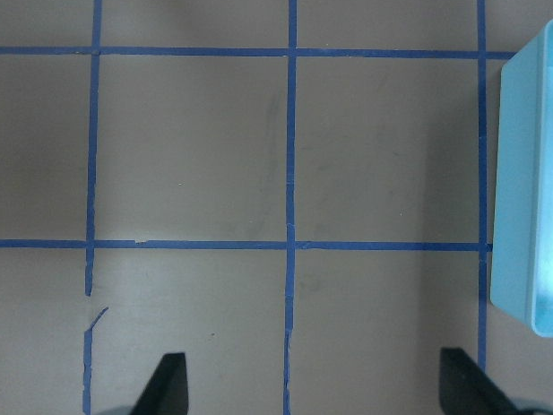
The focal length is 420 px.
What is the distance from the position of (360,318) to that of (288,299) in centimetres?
9.3

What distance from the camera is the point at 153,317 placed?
51.4cm

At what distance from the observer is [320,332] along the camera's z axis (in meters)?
0.51

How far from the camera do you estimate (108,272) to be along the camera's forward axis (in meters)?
0.52

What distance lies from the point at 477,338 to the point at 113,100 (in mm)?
539

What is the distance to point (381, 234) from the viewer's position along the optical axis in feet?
1.70

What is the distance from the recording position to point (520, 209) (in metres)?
0.46

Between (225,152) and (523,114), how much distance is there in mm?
344

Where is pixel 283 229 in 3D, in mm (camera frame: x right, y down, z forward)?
(9, 27, 516)

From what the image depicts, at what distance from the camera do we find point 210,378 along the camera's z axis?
0.51 metres

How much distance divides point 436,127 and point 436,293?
20.6cm

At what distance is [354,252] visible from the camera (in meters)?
0.52

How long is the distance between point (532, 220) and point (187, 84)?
1.378 ft

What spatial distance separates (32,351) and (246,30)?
1.569 ft

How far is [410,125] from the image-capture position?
0.52 metres

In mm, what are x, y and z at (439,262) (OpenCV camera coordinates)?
(203, 68, 516)

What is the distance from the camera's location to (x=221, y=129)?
1.700ft

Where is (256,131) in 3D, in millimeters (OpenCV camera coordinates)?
(-24, -95, 518)
